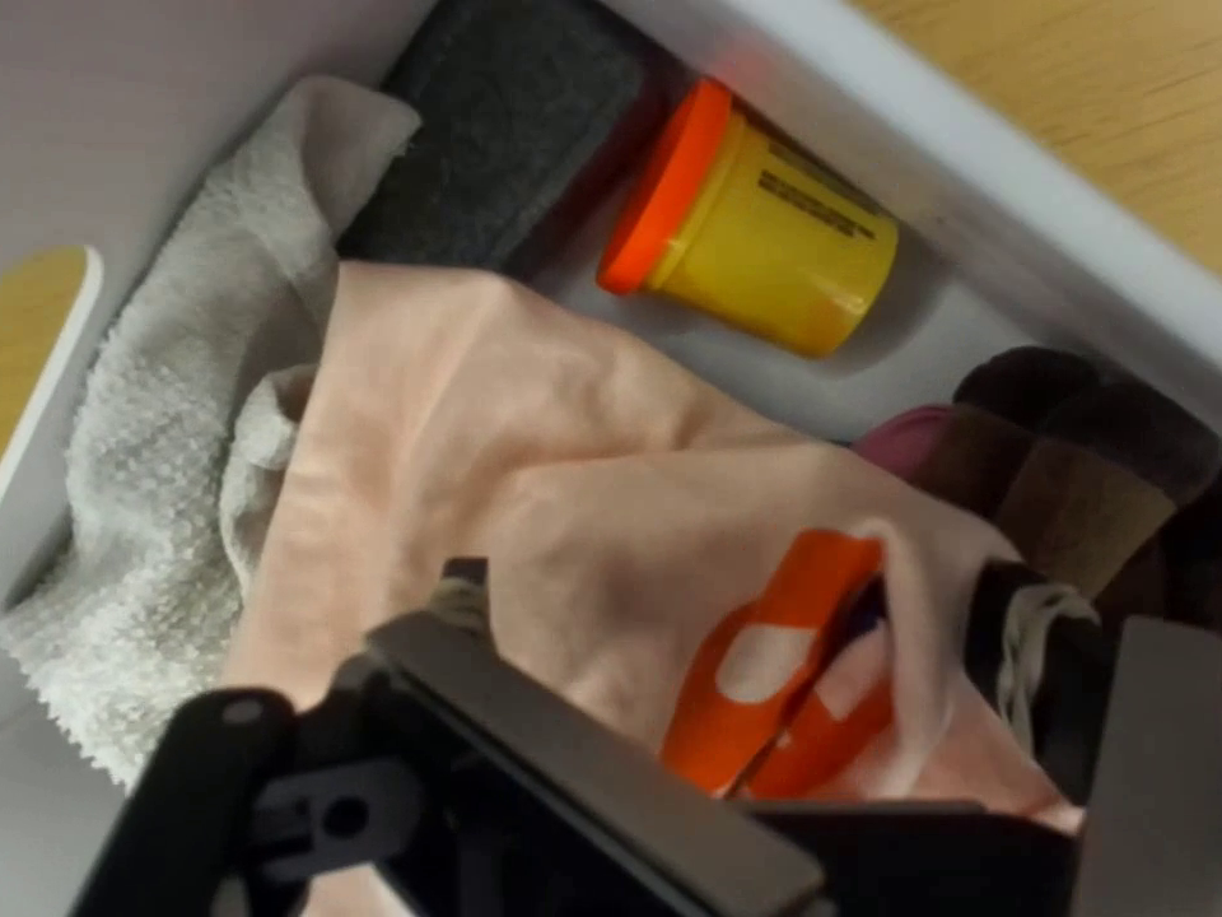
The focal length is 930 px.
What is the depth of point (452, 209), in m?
0.212
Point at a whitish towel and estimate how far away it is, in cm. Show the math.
Position in the image: (158, 420)
Endpoints: (85, 379), (290, 454)
Size in the image = √((290 − 85)² + (454 − 379)²) = 218 px
Actual size ≈ 4.5 cm
Distance from the camera = focal length × actual size / size in the image = 930 × 4.5 / 218 = 19.2 cm
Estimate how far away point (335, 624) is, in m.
0.185
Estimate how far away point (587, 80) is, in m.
0.199
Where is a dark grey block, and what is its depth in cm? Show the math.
Position in the image: (513, 126)
Endpoints: (388, 73), (591, 212)
Size in the image = √((591 − 388)² + (212 − 73)²) = 246 px
Actual size ≈ 5.5 cm
Distance from the camera = focal length × actual size / size in the image = 930 × 5.5 / 246 = 20.8 cm
